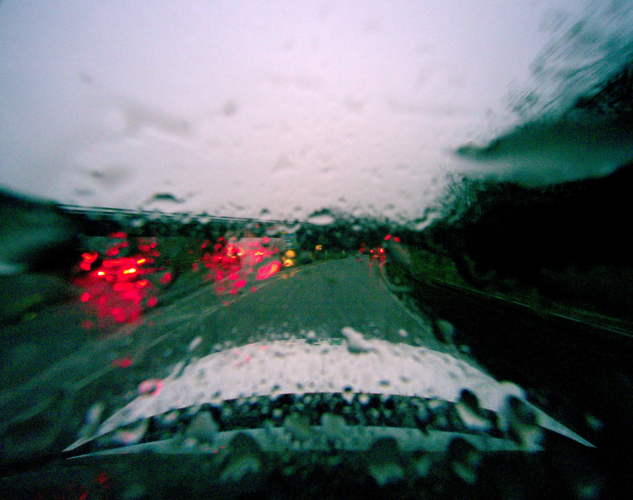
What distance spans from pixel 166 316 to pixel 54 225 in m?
33.6

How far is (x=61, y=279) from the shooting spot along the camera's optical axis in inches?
486

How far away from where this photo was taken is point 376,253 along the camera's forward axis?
88.9 feet

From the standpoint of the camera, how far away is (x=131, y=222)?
30539mm

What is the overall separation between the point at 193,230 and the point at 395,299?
1501 inches

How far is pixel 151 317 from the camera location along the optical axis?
565 cm

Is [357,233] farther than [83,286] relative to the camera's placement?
Yes

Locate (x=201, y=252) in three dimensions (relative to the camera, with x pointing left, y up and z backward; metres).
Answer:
(19.45, -0.69, -38.54)

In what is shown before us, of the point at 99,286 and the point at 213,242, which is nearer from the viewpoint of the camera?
the point at 99,286

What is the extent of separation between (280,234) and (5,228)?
30389 mm

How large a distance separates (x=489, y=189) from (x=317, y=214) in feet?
50.8

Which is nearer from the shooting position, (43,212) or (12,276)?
(12,276)

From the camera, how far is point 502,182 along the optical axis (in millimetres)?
13617

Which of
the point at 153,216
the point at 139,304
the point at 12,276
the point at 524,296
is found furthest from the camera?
the point at 153,216

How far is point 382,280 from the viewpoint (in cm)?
1171

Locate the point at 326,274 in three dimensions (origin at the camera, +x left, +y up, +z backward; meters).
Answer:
(-0.60, -2.77, -26.13)

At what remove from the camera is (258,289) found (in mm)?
8911

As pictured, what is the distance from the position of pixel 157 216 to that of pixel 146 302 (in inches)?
1275

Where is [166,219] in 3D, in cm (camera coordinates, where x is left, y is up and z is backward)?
(2179, 400, -3347)

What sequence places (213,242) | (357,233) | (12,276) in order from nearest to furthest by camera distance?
(12,276), (213,242), (357,233)

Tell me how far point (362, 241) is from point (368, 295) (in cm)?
4649

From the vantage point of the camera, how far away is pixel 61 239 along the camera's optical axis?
3931 centimetres

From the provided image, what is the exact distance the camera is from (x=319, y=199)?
25913 millimetres
